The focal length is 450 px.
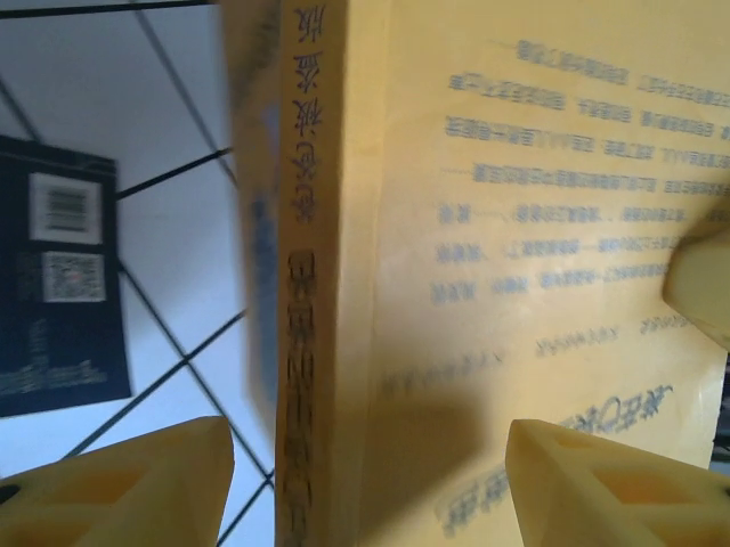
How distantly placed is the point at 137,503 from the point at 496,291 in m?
0.07

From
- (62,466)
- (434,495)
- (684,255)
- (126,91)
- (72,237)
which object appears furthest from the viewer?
(126,91)

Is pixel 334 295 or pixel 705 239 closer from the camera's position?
pixel 334 295

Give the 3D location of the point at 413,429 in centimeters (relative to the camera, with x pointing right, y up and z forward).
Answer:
(1.0, -3.0, 8.7)

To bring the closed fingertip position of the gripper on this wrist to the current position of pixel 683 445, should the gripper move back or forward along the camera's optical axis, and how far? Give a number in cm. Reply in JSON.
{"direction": "forward", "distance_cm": 5.0}

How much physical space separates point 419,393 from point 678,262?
0.282ft

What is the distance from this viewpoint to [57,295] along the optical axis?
0.703ft

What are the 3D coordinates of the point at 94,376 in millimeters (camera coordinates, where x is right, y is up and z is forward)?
(-131, -49, 218)

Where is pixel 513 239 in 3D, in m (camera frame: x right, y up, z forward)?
(0.031, 0.007, 0.092)

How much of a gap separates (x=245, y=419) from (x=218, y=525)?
0.713ft

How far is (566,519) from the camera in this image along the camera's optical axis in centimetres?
6.9

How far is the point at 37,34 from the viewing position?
0.770ft

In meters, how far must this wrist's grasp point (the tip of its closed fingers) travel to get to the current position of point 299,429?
0.02

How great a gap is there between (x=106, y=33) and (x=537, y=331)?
0.30 m

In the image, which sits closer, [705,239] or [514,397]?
[514,397]

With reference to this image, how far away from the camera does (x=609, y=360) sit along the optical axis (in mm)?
115

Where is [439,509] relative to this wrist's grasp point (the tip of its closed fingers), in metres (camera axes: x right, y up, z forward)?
(0.015, -0.016, 0.001)

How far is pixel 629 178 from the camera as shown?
107mm

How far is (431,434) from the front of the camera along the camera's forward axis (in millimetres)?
90

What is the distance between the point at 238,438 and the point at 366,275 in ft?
0.82

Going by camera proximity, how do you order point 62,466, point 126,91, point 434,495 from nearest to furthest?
point 62,466 < point 434,495 < point 126,91

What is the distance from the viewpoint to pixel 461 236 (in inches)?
3.35

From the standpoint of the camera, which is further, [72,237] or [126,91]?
[126,91]

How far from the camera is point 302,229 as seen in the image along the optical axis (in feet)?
0.24

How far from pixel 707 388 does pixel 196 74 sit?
0.33m

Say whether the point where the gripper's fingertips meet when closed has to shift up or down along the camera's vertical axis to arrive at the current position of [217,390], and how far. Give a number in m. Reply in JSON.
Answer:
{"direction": "down", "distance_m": 0.037}

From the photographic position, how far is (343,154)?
0.220 feet
